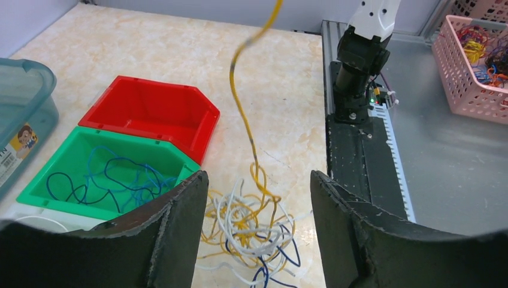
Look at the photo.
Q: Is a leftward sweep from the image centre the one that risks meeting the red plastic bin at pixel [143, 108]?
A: Yes.
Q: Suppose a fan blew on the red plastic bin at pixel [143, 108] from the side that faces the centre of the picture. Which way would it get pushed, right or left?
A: Left.
